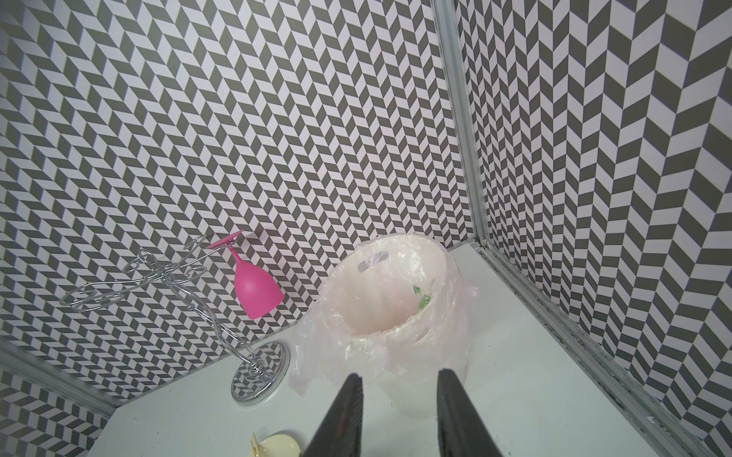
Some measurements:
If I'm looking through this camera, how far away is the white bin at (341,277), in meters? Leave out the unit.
0.409
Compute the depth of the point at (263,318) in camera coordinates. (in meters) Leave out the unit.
0.716
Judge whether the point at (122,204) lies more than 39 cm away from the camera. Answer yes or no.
yes
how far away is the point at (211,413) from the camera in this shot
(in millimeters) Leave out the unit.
585
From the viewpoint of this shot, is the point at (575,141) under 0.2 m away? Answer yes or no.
no
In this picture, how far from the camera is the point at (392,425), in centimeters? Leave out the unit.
44.0
